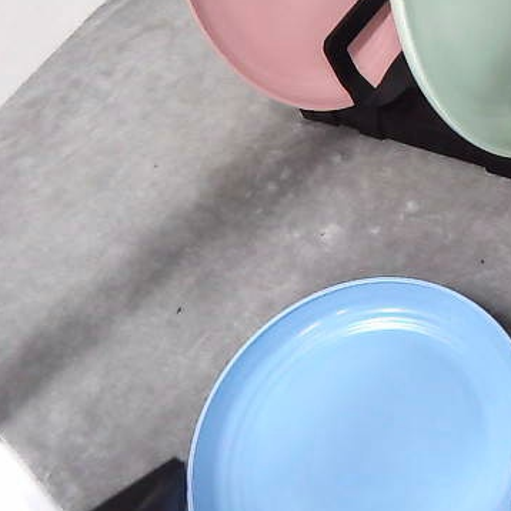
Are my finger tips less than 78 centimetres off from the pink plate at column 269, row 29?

Yes

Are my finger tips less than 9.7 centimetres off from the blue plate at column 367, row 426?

No

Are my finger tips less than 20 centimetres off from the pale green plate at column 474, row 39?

No

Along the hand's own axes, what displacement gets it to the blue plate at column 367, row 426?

1.0 centimetres right, 11.3 centimetres down and 21.3 centimetres forward

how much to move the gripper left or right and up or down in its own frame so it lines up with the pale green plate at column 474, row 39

7.1 centimetres right and 9.0 centimetres up

